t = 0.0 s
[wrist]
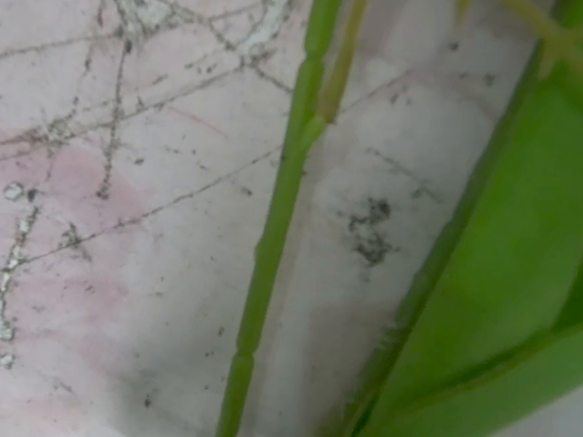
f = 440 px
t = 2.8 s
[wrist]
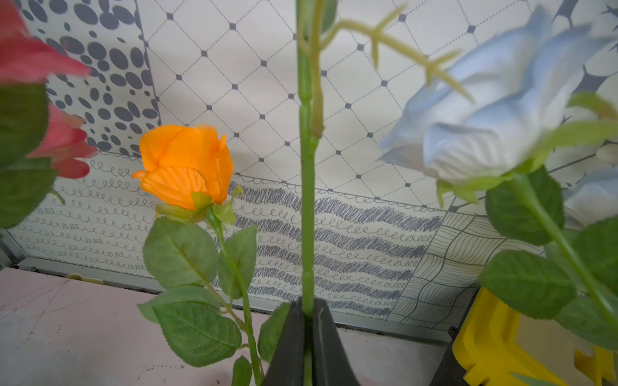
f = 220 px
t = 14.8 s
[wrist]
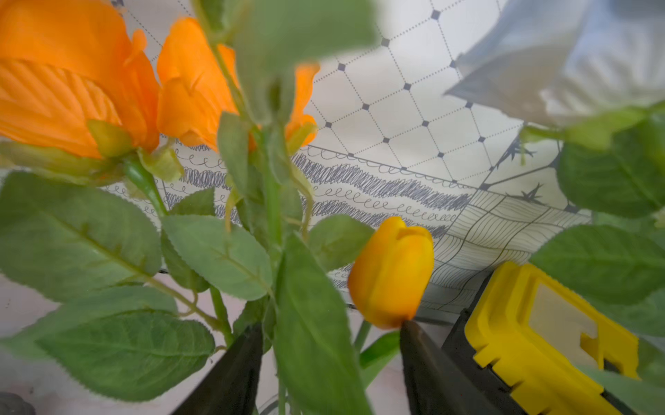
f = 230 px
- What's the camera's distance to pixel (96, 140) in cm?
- 8.3 cm
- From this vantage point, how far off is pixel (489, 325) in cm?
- 28.0 cm
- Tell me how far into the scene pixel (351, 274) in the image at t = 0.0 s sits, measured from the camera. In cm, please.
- 10.2 cm
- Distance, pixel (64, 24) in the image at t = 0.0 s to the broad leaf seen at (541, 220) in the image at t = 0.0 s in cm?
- 9.4 cm
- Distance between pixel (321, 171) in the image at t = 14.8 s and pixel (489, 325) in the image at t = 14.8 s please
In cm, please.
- 26.9 cm
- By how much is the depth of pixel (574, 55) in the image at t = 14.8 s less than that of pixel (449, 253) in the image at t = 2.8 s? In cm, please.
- 29.5 cm
